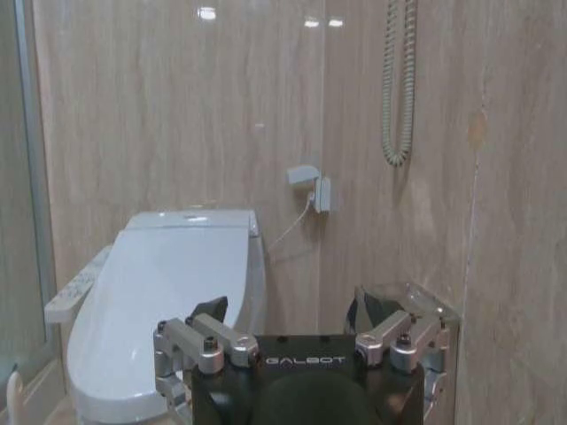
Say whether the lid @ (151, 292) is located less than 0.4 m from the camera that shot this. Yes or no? no
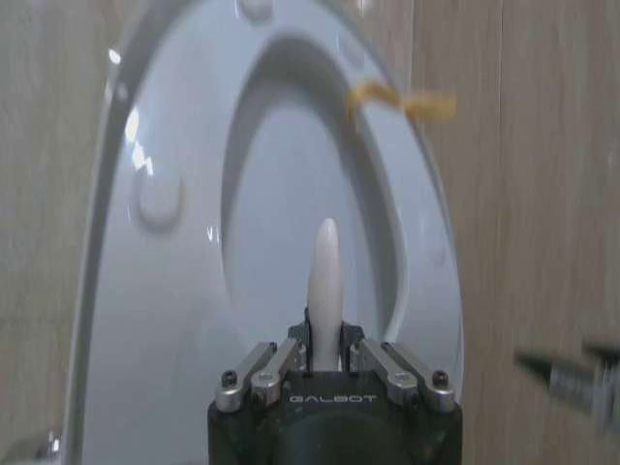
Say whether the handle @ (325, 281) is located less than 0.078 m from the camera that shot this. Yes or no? no
